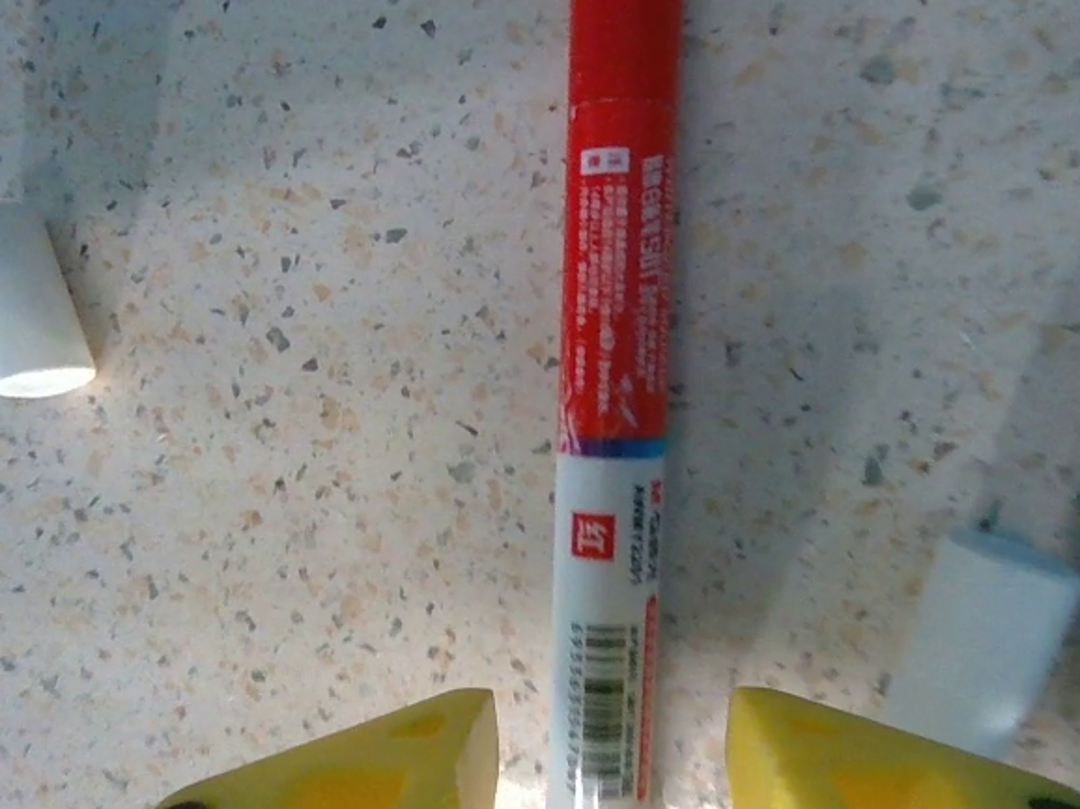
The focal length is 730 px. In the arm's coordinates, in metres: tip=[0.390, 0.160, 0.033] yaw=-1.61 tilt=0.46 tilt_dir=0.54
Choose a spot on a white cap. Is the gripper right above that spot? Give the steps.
White cap: at (47, 361)
Going straight down, the gripper lands at: (624, 702)
Offset right in the image ≈ -0.104 m
Offset up in the image ≈ 0.049 m
Image right, in the arm's axes = (cos(yaw), sin(yaw)) = (cos(-1.61), sin(-1.61)) = (-0.039, -0.999)
Image up, in the arm's axes = (-sin(yaw), cos(yaw)) = (0.999, -0.039)
Move = offset right × image right + offset up × image up = -0.104 × (-0.039, -0.999) + 0.049 × (0.999, -0.039) = (0.053, 0.102) m
New position = tip + move = (0.390, 0.160) + (0.053, 0.102) = (0.443, 0.262) m
Length of the move = √(0.053² + 0.102²) = 0.115 m
Lined up (within 0.02 m)? 0.115 ≥ 0.02, so no
